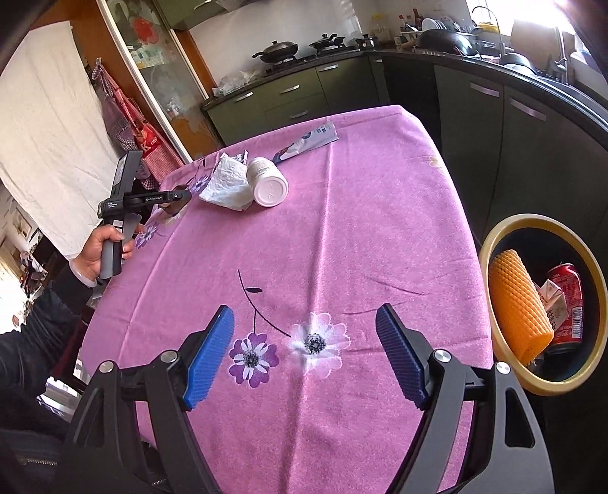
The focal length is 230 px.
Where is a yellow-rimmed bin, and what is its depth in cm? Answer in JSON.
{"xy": [490, 243], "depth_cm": 20.3}
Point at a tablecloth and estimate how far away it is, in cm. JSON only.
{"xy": [334, 235], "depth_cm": 23.2}
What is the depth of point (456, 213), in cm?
19.5
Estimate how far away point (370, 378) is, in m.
0.138
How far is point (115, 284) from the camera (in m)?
0.344
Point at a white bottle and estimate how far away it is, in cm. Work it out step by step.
Position in the image: (267, 182)
Edge pixels: (250, 187), (283, 175)
Size in pixels = sqrt((283 - 250)^2 + (187 - 175)^2) = 35 px
Actual size ≈ 4.3 cm
Depth = focal length * actual size / size in pixels = 230 * 4.3 / 35 = 28.3 cm
